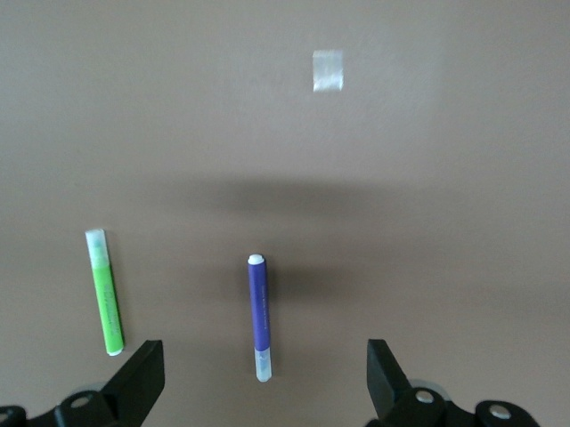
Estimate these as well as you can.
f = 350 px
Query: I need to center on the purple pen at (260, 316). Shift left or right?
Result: Left.
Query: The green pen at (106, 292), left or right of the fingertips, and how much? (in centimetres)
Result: 16.8 cm left.
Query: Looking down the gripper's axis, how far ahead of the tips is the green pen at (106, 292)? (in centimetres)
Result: 17.0 cm.
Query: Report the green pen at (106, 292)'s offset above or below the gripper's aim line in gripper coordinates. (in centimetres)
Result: 2.6 cm down.
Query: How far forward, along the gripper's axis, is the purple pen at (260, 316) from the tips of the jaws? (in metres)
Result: 0.165 m.
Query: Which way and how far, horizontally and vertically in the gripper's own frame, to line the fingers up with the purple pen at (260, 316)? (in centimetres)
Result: 1.6 cm left, then 4.8 cm down.
